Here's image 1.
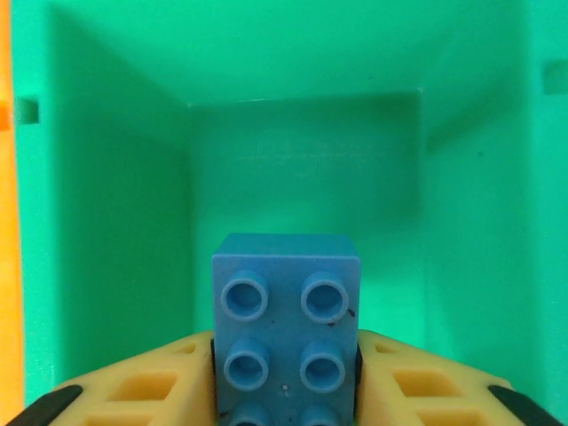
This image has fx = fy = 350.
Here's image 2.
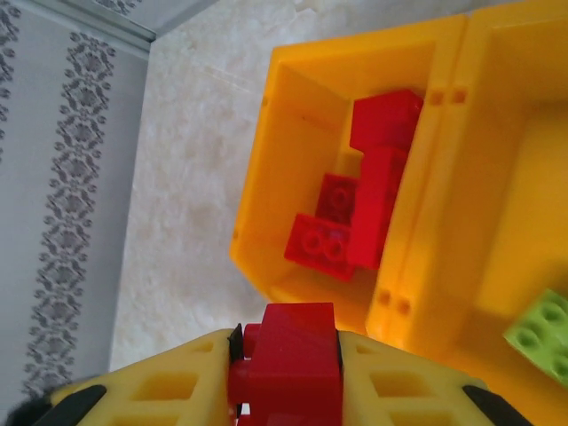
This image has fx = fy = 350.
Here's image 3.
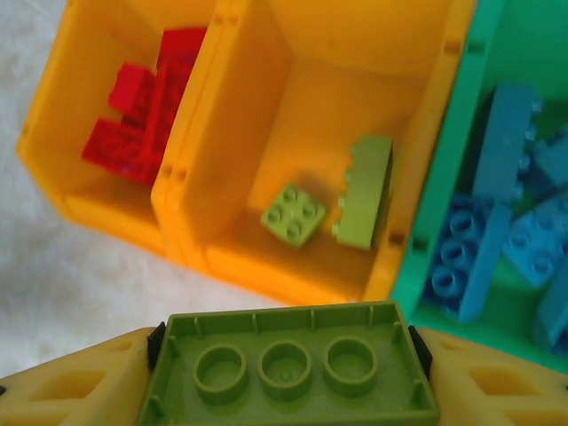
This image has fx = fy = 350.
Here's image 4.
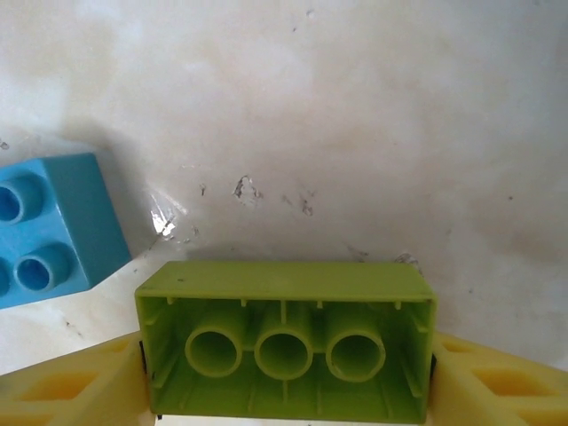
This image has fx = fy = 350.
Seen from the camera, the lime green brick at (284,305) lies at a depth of 75 mm.
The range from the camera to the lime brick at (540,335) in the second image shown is 156 mm.
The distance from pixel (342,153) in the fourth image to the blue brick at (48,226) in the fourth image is 70 mm.
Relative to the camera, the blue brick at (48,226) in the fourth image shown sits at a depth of 77 mm.
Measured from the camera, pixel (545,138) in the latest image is 83 mm away.
